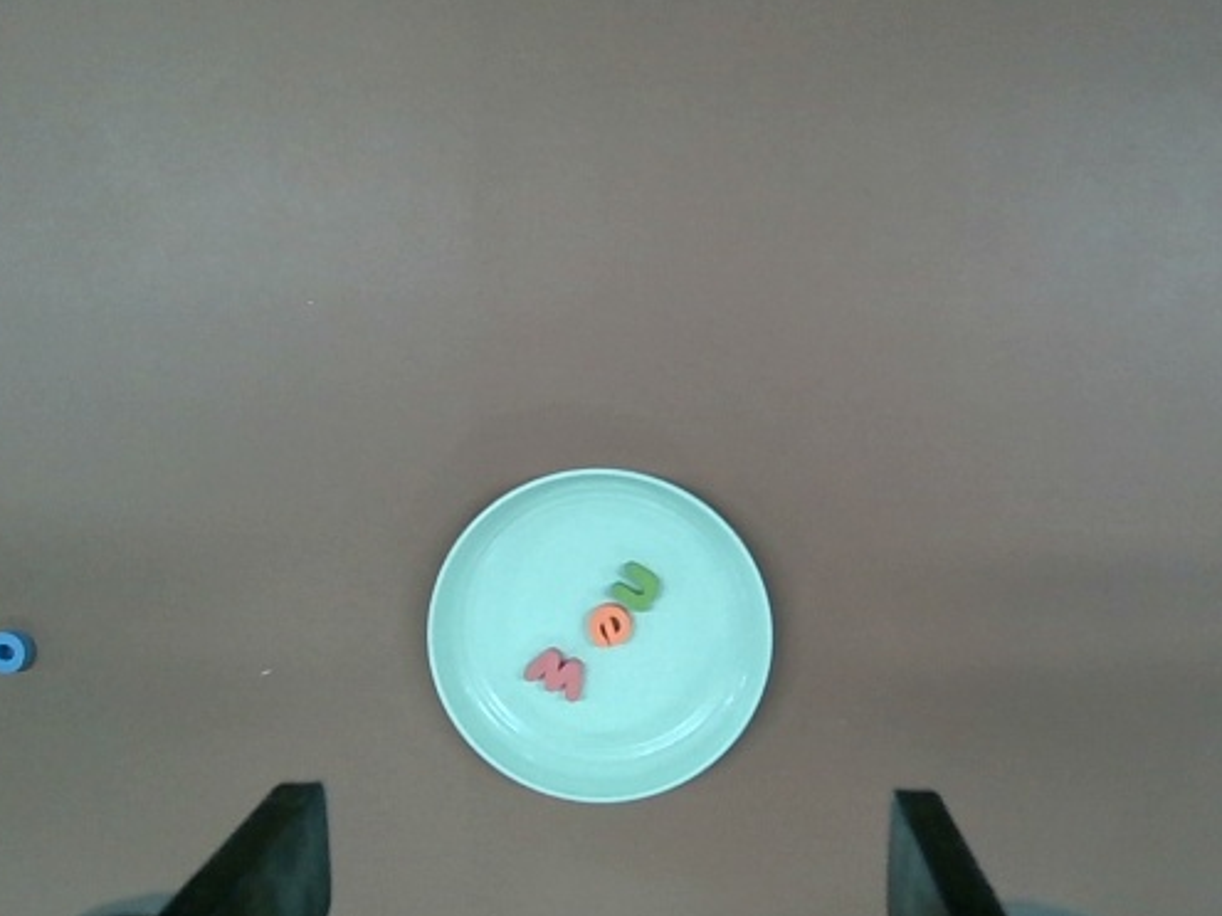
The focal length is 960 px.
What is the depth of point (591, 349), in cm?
55.5
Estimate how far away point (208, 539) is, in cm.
56.6
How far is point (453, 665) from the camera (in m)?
0.561
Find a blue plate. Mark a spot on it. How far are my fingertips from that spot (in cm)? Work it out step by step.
Where the fingertips would meet: at (617, 810), depth: about 16.4 cm
Blue plate: at (670, 695), depth: about 57.5 cm
Forward = object depth - fingertip depth = 57.5 - 16.4 = 41.1 cm
Right of the fingertips: about 0.5 cm
Down from the fingertips: about 8.0 cm
Total distance = sqrt(forward^2 + right^2 + down^2) = sqrt(41.1^2 + 0.5^2 + 8.0^2) = 41.9 cm
